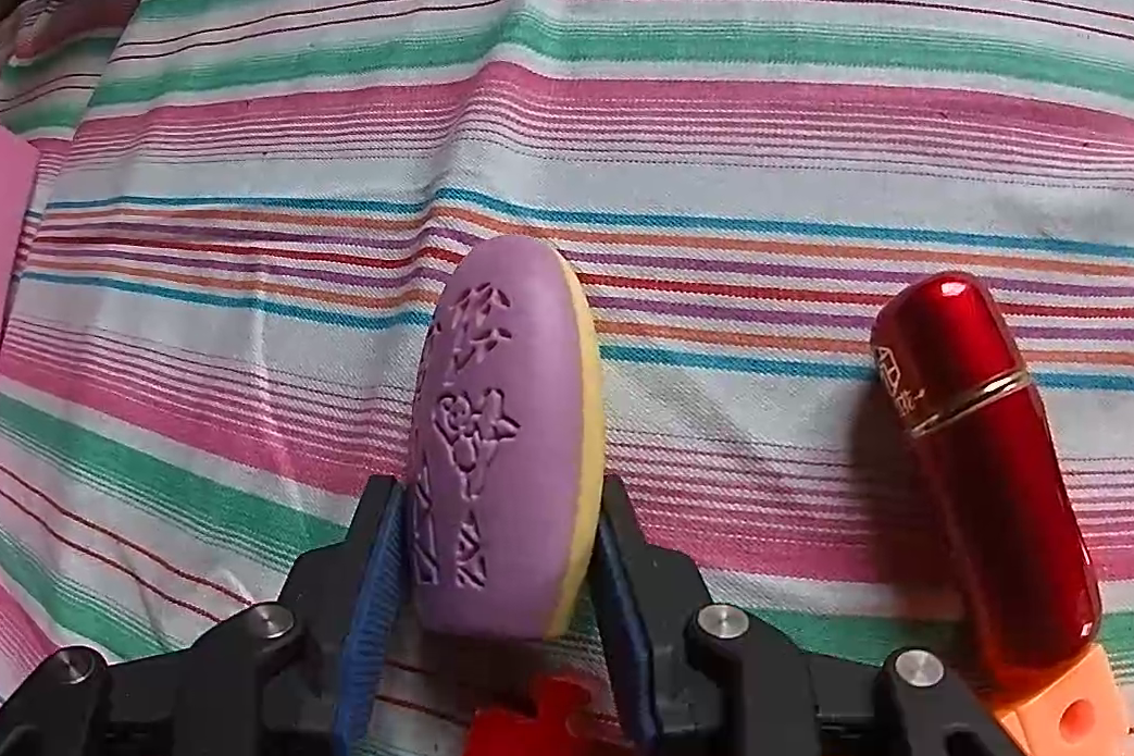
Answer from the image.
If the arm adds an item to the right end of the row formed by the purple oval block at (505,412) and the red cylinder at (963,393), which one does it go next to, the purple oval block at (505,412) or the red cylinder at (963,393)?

The red cylinder.

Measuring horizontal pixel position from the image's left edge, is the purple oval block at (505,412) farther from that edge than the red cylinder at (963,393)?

No.

